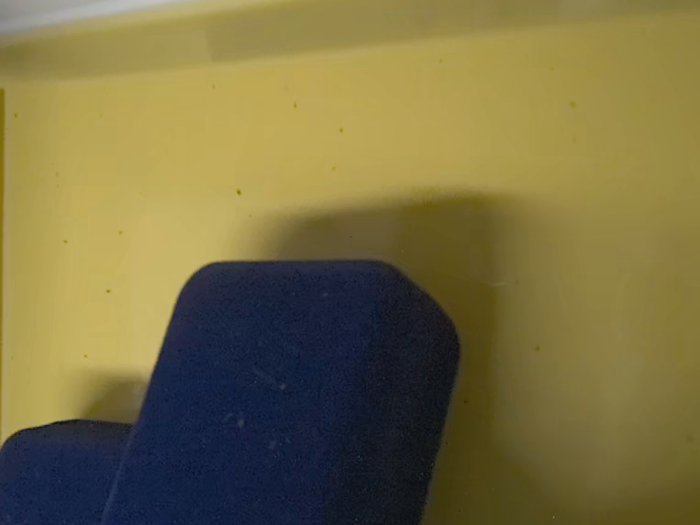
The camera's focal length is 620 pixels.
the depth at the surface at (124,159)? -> About 148 millimeters.
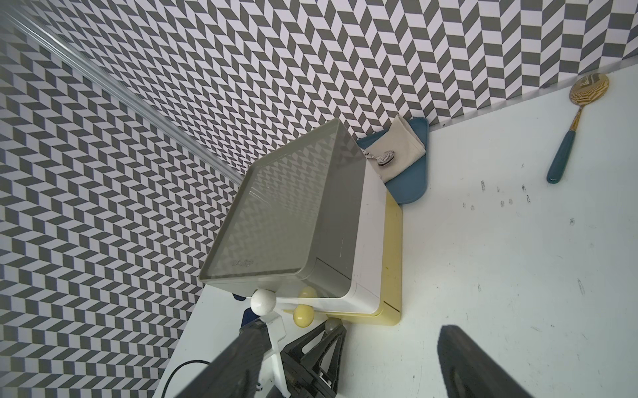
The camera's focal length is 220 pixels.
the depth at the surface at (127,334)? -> About 591 millimeters.
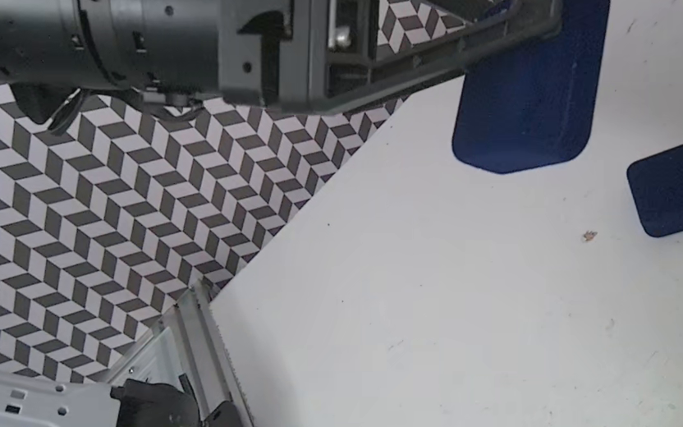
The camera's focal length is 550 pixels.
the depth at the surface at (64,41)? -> About 185 millimeters.
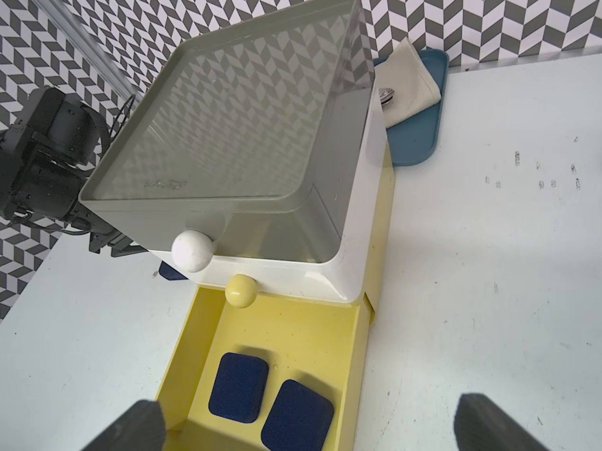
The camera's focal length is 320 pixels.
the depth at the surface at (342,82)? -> About 217 millimeters.
